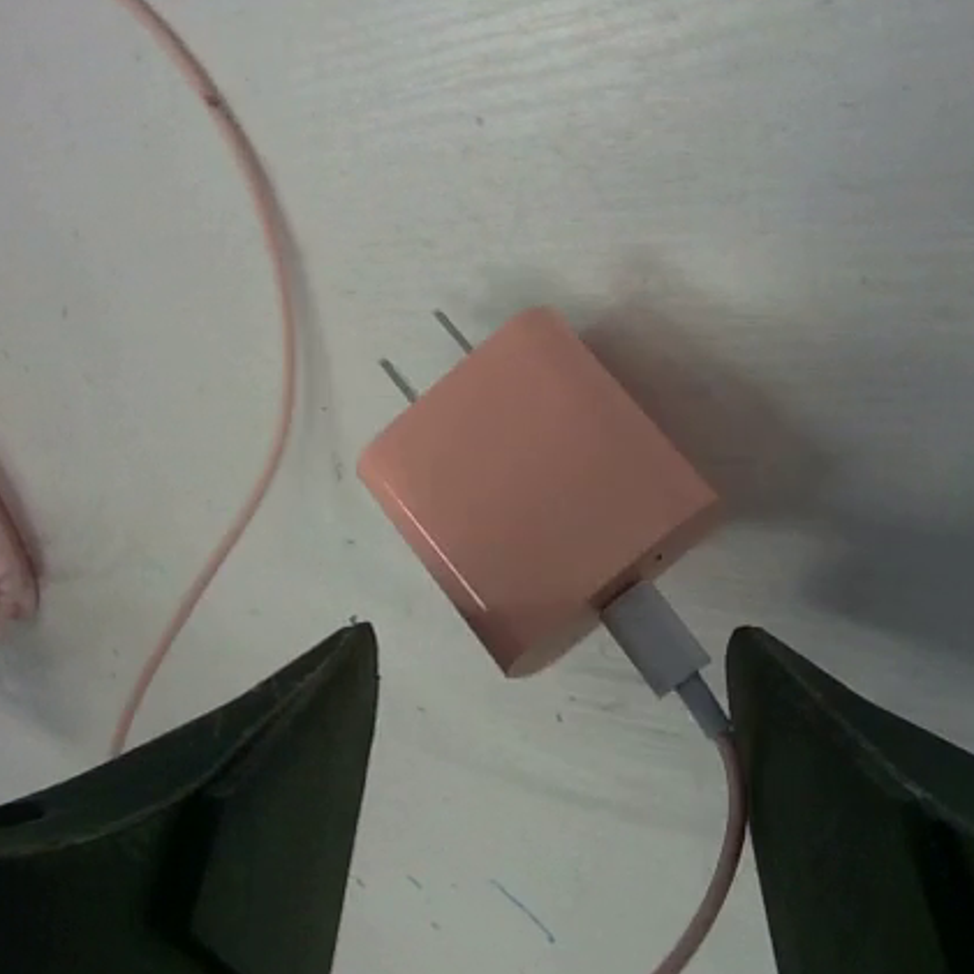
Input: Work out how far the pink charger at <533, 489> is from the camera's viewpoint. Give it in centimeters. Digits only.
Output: 13.4
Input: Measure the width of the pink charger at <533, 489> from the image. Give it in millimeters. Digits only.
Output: 39
